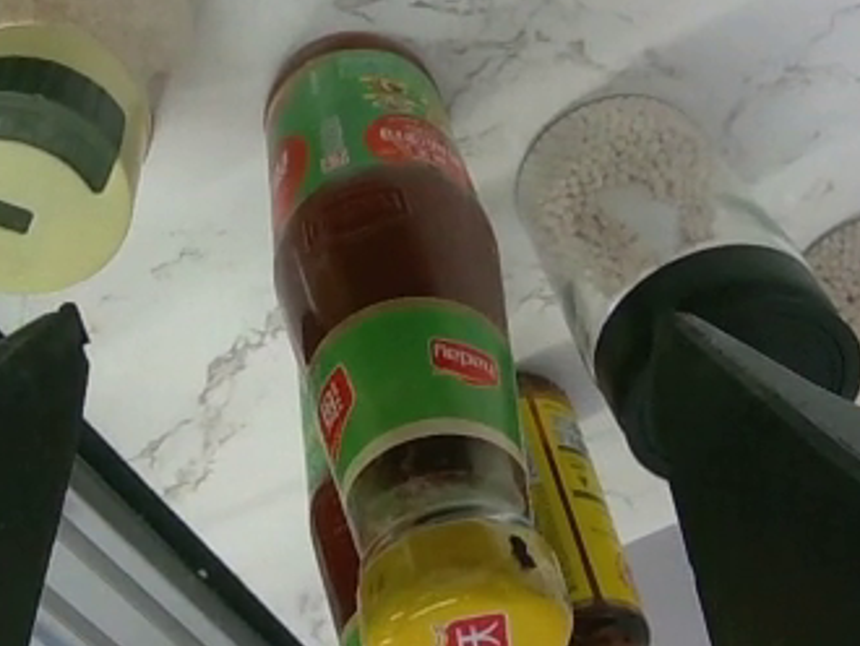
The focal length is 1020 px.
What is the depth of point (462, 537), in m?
0.156
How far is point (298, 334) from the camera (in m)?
0.215
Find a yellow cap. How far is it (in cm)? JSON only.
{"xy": [467, 621], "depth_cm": 15.1}
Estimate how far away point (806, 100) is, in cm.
33.5
